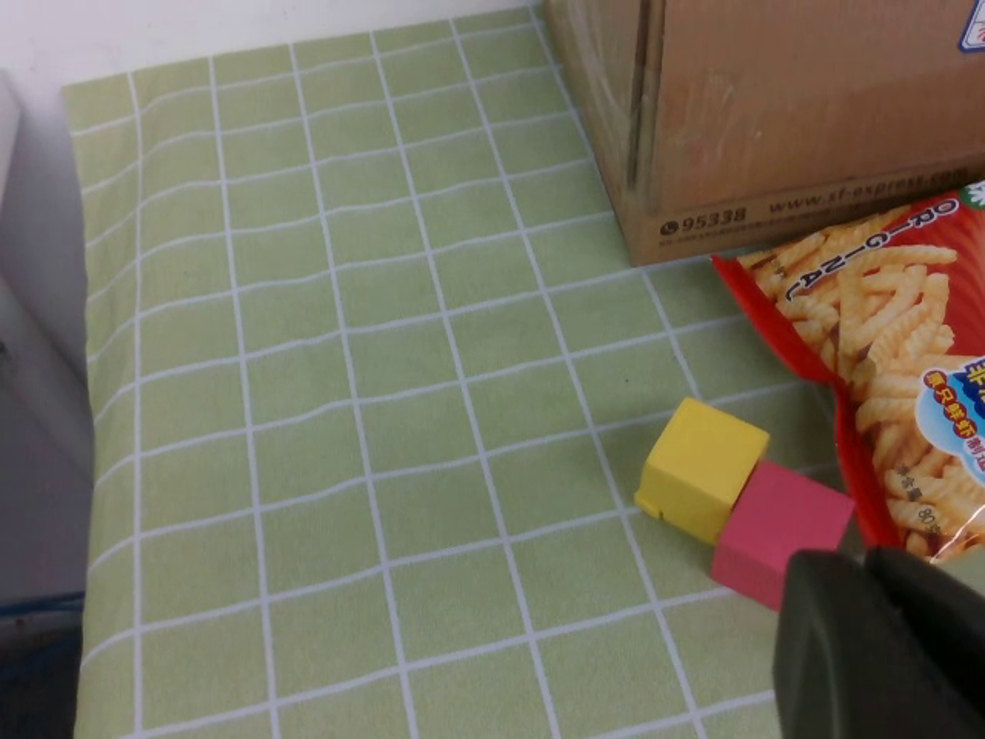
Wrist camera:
**Starting from the middle of the photo, should the arm slide left or right to avoid the pink cube @ column 785, row 514? Format: JSON**
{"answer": "left"}

**Pushing the pink cube @ column 785, row 514 from its left side in the image, would it travel toward the middle or the edge of the photo? Format: JSON**
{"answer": "the edge"}

